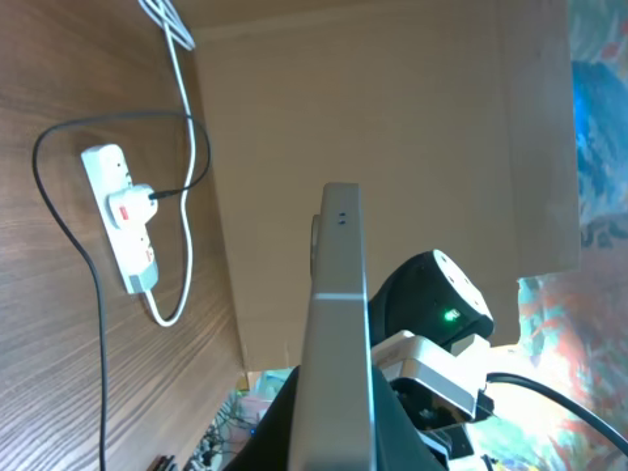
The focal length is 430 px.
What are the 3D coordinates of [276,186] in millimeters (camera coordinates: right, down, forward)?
(-80, -108, 948)

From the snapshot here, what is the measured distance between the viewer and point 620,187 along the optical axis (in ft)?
6.66

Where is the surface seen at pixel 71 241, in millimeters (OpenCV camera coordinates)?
(-281, 7, 509)

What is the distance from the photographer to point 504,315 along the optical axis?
3.018 ft

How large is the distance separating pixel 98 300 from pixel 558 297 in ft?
7.29

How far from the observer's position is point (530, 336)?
2.17m

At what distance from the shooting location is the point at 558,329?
7.044 feet

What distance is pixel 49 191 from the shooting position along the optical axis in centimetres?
48.4

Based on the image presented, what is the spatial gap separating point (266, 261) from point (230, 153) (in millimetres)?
252

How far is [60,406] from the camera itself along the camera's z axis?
18.44 inches

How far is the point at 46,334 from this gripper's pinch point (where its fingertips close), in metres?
0.47

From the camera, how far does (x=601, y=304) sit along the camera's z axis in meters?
2.10

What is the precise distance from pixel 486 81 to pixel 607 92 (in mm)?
1653

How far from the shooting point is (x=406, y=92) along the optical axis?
870mm

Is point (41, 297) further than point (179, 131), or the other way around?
point (179, 131)

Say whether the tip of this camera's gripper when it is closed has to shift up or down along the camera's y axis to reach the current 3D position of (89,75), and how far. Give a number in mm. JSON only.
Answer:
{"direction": "up", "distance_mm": 245}

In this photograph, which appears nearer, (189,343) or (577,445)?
(189,343)

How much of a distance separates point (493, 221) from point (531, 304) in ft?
4.98

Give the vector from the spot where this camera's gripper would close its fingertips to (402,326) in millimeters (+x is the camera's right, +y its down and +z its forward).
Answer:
(54, 26, 184)

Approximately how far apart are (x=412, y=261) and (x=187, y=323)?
0.57 m

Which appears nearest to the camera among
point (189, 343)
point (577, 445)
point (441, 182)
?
point (189, 343)

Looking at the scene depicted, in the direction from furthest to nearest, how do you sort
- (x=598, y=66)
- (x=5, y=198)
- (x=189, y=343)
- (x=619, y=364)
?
(x=619, y=364) > (x=598, y=66) > (x=189, y=343) > (x=5, y=198)

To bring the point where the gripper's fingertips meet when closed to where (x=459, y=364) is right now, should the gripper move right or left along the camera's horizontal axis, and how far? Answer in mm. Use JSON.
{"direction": "right", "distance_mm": 64}

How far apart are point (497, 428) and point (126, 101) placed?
2.67 meters

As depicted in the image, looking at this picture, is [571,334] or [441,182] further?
[571,334]

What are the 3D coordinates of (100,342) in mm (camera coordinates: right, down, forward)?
(-263, 132, 538)

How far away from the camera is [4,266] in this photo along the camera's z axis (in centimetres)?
42.0
